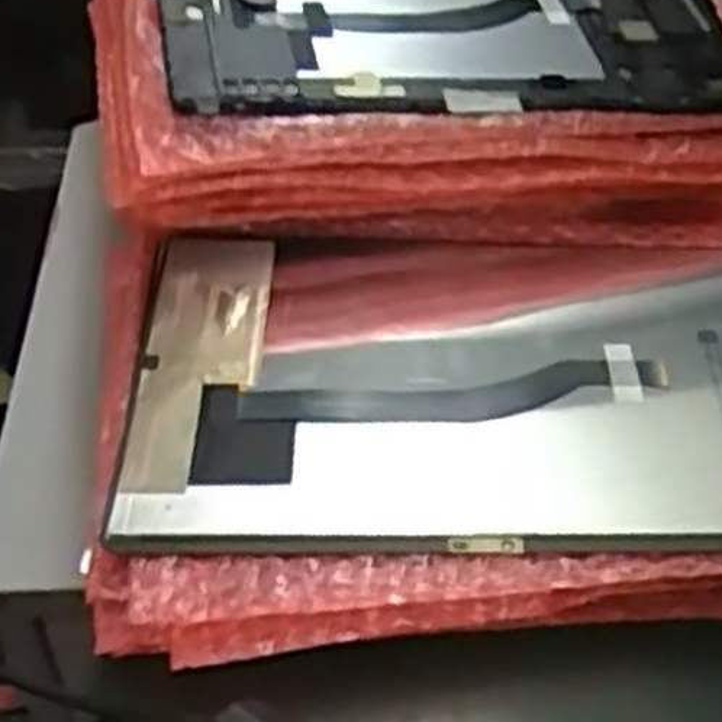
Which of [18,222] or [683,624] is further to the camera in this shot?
[18,222]

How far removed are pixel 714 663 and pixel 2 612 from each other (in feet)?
1.16

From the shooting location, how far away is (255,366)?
426 millimetres

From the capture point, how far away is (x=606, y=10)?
20.30 inches

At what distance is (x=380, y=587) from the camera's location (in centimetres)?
35.6

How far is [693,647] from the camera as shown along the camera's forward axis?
383 mm

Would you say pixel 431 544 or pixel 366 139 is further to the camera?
pixel 366 139

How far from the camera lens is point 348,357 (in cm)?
49.4

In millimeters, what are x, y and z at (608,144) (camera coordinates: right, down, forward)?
(100, -88, 463)

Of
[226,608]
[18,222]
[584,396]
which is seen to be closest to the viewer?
[226,608]

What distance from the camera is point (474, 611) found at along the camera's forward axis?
36.2 cm

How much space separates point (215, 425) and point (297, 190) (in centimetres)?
10.1

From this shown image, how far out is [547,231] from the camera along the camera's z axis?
489 mm

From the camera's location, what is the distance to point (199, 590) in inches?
14.05

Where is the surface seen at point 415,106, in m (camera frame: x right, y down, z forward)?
(0.022, -0.098, 0.454)

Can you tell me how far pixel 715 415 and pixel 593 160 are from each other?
121mm

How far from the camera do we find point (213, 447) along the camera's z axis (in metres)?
0.40

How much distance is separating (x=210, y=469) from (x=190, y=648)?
0.200 ft

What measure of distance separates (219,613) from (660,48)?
30.6 centimetres

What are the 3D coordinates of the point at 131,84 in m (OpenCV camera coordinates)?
(-0.085, -0.104, 0.457)

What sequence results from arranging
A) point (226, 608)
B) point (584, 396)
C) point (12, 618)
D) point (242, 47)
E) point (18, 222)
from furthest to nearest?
1. point (18, 222)
2. point (12, 618)
3. point (242, 47)
4. point (584, 396)
5. point (226, 608)

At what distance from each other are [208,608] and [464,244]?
0.675 ft

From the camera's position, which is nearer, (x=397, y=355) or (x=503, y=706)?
(x=503, y=706)
